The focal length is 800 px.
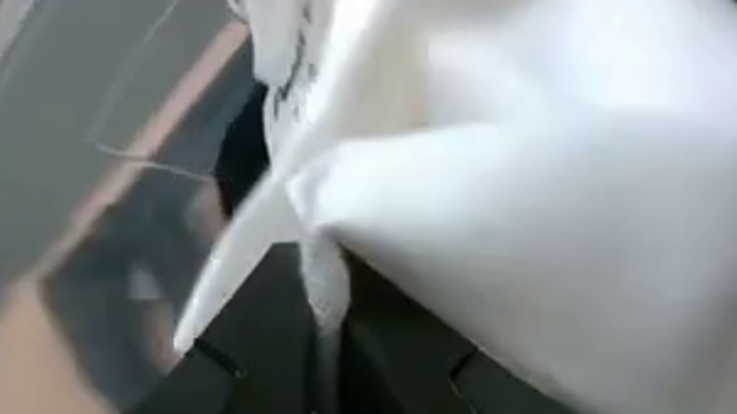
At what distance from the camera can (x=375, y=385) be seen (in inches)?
2.91

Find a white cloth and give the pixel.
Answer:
(527,153)

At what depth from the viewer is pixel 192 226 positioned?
0.339 m

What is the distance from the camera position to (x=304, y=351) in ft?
0.252

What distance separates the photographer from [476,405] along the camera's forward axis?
6.8 centimetres

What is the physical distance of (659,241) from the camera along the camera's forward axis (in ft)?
0.375

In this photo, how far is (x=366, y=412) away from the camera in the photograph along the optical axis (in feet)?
0.258

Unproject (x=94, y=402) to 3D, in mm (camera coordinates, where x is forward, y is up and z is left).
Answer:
(361, -92, 129)

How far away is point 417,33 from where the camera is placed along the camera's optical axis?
0.124 meters

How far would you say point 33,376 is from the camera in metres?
0.381
